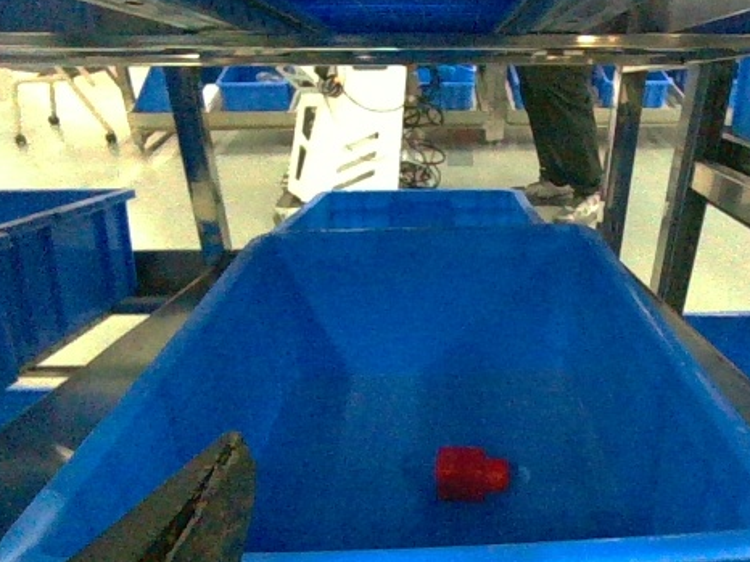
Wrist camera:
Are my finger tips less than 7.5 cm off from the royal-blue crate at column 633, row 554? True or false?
false
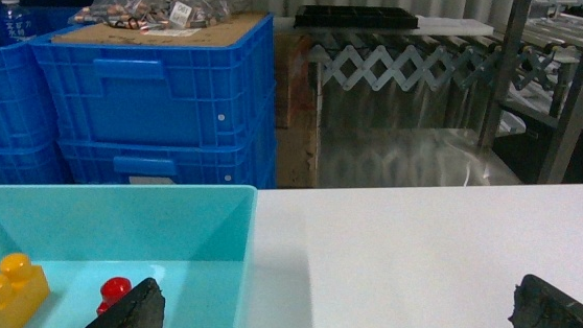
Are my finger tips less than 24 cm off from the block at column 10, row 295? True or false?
false
